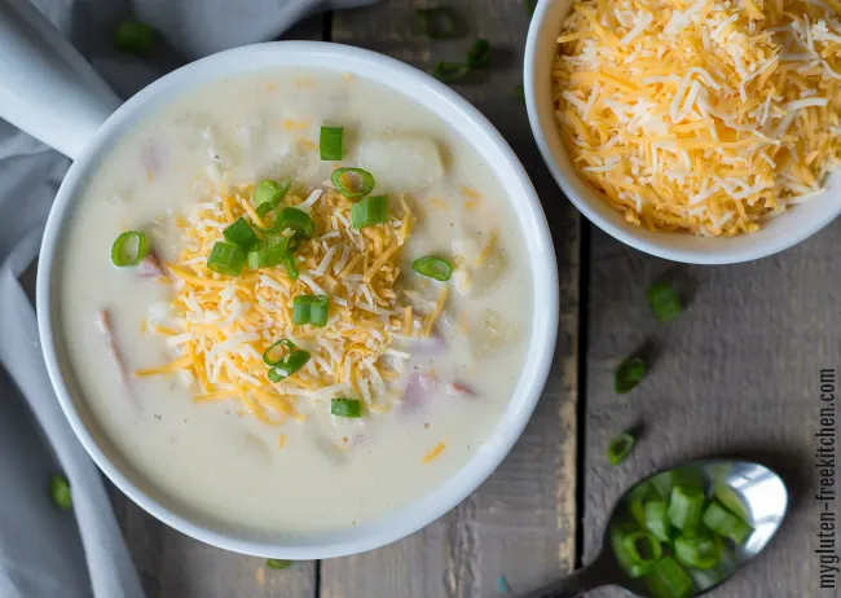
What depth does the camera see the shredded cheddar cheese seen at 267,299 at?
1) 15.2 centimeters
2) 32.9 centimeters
2
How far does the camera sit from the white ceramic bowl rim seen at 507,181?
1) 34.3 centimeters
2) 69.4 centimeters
1
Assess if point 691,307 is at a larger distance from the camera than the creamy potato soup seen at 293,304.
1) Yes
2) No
1
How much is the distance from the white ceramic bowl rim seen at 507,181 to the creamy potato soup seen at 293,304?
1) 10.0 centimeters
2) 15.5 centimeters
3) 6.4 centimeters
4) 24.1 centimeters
3
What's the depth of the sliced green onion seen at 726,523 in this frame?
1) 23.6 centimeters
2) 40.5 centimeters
2
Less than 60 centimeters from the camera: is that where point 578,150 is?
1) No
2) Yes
2
